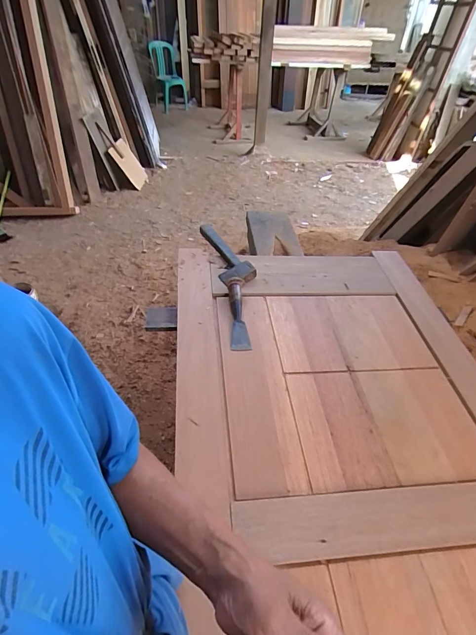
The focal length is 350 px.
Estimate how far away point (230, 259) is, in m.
1.177
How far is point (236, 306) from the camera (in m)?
1.005
